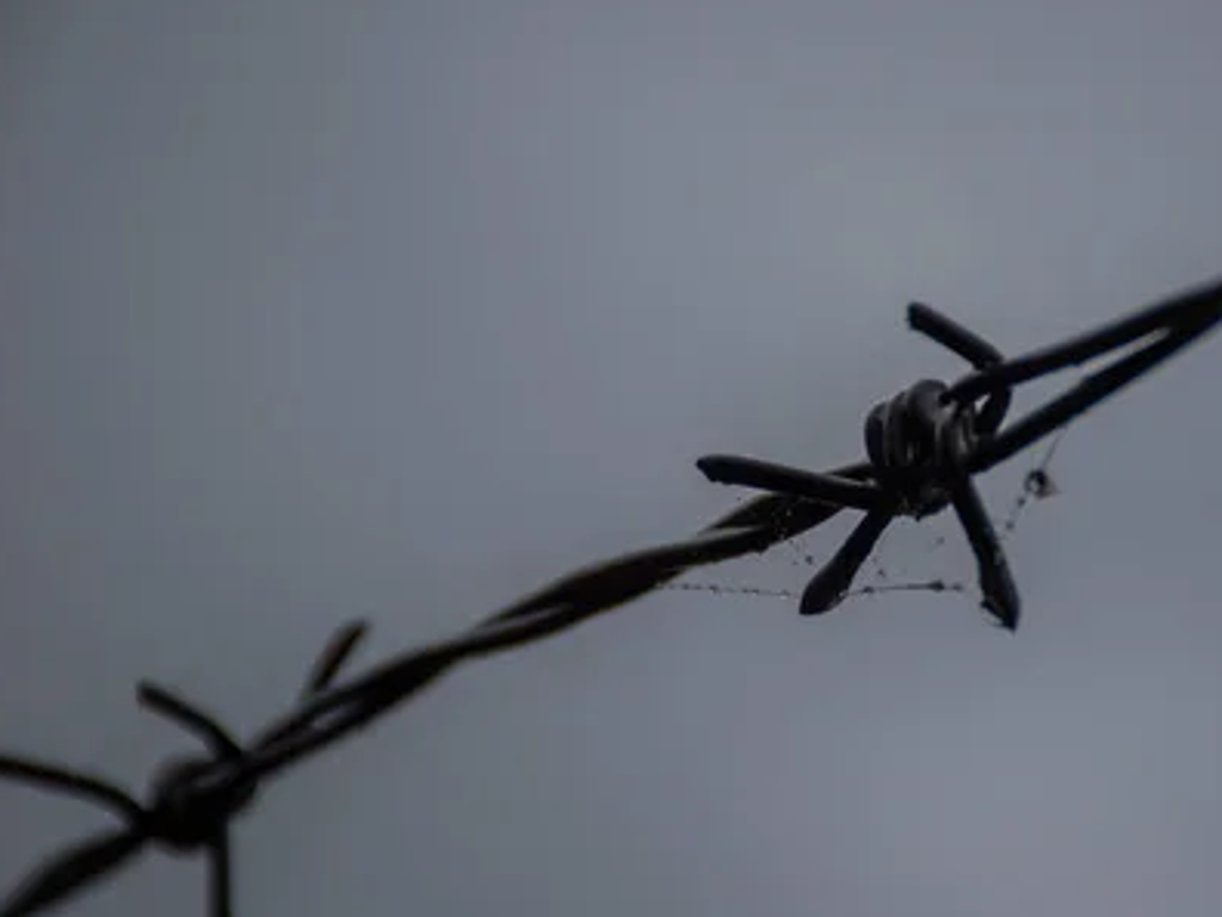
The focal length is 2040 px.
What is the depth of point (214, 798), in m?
0.174
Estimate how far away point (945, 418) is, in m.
0.170
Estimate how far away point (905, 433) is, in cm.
17.1
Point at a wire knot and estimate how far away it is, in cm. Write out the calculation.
Position in the image: (905, 473)
Edge pixels: (800, 594), (1004, 359)
Size in pixels = sqrt((1004 - 800)**2 + (594 - 359)**2) = 311 px
Real size ~ 2.6 cm
Depth = focal length * real size / size in pixels = 2040 * 2.6 / 311 = 17.1 cm
